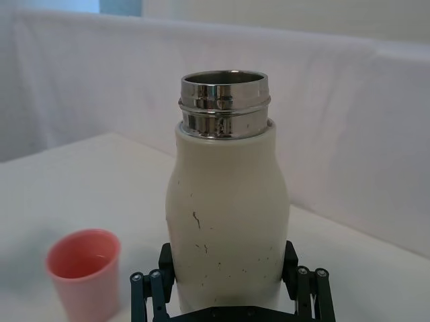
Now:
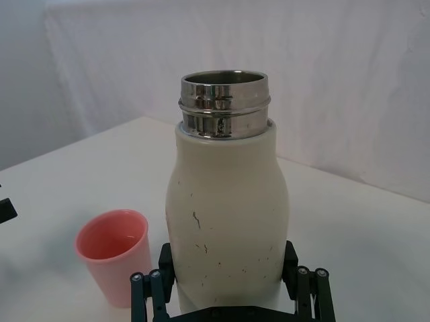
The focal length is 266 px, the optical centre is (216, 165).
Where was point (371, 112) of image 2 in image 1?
[323, 150]
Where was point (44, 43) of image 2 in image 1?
[9, 49]
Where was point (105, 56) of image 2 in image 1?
[78, 71]
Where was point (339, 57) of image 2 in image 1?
[298, 102]
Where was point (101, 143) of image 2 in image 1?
[66, 158]
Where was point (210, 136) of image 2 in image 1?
moved
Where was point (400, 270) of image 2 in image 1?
[341, 290]
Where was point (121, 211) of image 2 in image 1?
[94, 231]
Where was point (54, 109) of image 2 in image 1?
[12, 117]
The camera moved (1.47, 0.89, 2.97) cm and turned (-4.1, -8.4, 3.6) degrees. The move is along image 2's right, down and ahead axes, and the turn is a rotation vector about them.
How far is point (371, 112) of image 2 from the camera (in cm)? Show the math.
Match in image 1: (323, 150)
Lens distortion: small
With the camera's turn undone = (323, 150) rotated by (4.1, 8.4, -3.6) degrees = (371, 120)
Shift in y = 120 − 112 = 8 px, too small to triangulate
Depth ≈ 37.6 cm
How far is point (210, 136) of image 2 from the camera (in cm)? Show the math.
Match in image 1: it moved, so can't triangulate
Depth ≈ 10.8 cm
